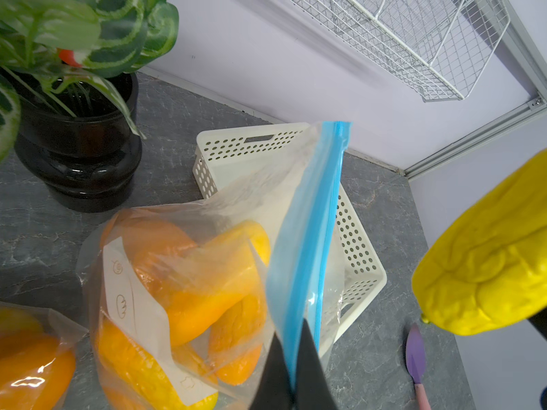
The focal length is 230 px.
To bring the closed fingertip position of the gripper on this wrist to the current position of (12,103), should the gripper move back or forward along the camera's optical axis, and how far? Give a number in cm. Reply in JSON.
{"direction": "forward", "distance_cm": 3.4}

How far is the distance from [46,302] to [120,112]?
0.735 ft

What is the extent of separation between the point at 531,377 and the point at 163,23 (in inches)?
35.54

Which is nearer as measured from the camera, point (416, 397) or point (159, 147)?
point (159, 147)

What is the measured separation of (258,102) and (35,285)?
0.472 m

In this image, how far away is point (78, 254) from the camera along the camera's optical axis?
11.69 inches

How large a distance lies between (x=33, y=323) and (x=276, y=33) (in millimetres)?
490

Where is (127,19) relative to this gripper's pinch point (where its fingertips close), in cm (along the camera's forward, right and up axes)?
(3.8, -8.8, 14.8)

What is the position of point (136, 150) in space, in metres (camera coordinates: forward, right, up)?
(0.281, -0.161, 0.060)

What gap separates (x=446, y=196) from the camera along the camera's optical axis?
734mm

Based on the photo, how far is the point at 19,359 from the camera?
185mm

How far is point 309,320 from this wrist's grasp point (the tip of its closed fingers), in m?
0.011

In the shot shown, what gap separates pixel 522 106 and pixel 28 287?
1059 millimetres

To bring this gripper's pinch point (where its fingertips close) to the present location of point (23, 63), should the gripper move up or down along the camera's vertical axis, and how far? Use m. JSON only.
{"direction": "up", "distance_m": 0.116}

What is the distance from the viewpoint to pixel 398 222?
2.233ft

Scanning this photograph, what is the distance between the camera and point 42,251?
0.927ft

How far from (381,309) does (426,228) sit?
0.404 m

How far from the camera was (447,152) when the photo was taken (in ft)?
2.422

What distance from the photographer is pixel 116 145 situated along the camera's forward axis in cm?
23.0

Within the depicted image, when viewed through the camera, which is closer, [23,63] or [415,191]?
[23,63]

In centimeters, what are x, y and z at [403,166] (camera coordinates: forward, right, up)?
(83.5, 48.7, 13.5)

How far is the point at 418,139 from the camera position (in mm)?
696

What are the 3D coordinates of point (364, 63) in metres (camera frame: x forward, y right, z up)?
(0.473, 0.194, 0.280)

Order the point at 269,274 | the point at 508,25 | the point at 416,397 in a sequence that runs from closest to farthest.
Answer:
the point at 269,274, the point at 508,25, the point at 416,397

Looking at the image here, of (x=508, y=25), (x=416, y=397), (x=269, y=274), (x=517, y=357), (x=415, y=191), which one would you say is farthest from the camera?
(x=415, y=191)

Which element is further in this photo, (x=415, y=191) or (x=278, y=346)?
(x=415, y=191)

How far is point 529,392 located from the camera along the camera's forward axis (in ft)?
1.653
